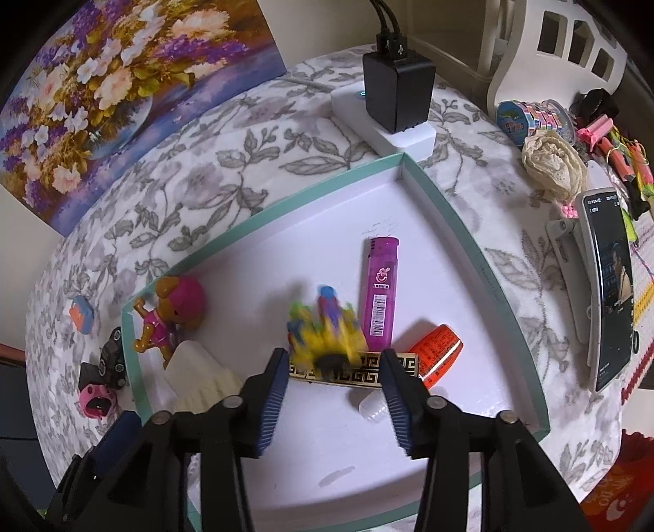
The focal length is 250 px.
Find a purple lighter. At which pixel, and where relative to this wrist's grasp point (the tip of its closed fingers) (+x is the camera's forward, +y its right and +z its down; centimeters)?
(380, 295), offset (3.1, 3.1, -3.2)

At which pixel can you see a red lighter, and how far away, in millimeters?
(437, 360), 134 millimeters

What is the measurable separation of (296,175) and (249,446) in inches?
8.47

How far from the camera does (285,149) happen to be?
22.6 cm

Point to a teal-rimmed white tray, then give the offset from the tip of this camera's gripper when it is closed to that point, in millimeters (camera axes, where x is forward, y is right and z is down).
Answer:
(446, 213), offset (28, 79, -89)

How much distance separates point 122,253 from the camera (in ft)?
0.79

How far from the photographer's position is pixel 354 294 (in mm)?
174

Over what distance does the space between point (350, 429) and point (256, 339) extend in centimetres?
9.3

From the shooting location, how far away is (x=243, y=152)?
0.24 m

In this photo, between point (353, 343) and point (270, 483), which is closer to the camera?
point (353, 343)

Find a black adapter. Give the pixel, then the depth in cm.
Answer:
(397,94), 13.2 cm

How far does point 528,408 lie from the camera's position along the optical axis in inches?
4.82

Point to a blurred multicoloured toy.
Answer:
[323,327]

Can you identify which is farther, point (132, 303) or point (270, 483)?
point (132, 303)

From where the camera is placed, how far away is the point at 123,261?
0.23 m

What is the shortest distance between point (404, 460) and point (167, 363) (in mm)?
201

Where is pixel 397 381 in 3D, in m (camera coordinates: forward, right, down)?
(0.091, 0.026, 0.036)

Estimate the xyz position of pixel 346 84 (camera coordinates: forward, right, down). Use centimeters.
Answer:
(24.5, 1.9, -26.2)

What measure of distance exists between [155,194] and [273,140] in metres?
0.17

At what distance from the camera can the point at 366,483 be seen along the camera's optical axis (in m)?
0.14

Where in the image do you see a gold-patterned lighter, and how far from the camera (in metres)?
(357, 373), 0.128 metres

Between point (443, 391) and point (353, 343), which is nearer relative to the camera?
point (353, 343)

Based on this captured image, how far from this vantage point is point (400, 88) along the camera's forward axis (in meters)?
0.13
